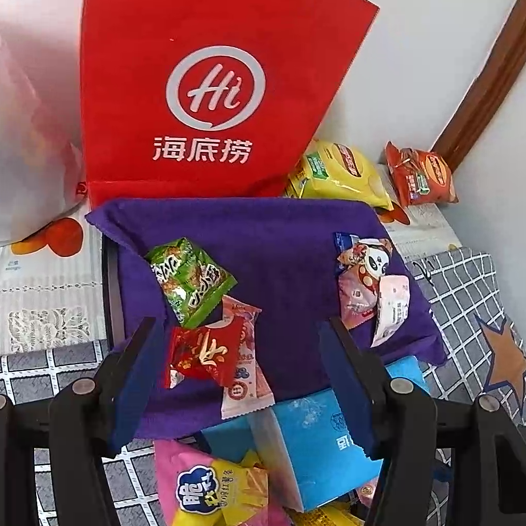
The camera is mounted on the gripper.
length estimate for the green packet at pixel (x=194, y=283)	7.6cm
the green packet at pixel (x=194, y=283)_width	5.3cm
the purple cloth at pixel (x=277, y=248) distance from the tall red bag at pixel (x=217, y=59)	21.2cm
